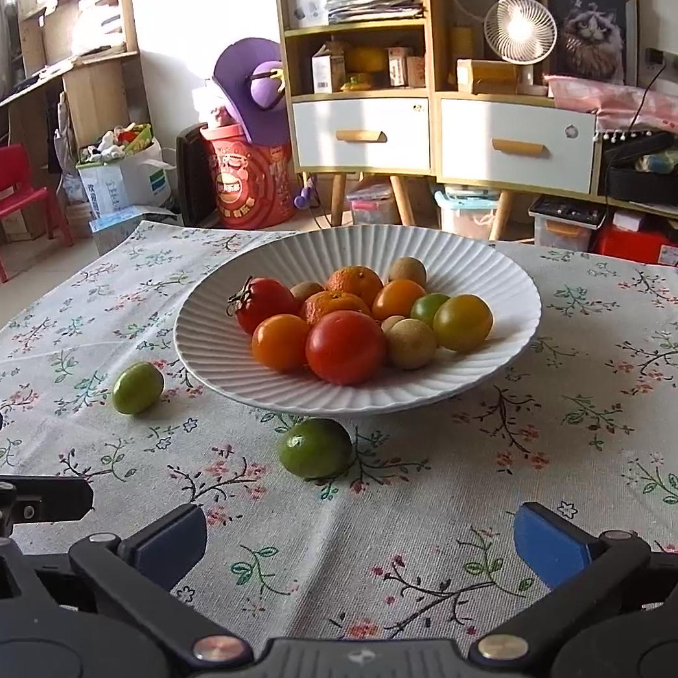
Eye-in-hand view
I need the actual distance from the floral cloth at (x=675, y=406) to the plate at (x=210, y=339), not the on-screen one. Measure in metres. My estimate is 0.263 m.
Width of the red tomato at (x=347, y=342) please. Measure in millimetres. Close to 38 mm.
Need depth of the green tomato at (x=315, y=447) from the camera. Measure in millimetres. Close to 209 mm.
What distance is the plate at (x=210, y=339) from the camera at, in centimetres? 25.8 cm, roughly.
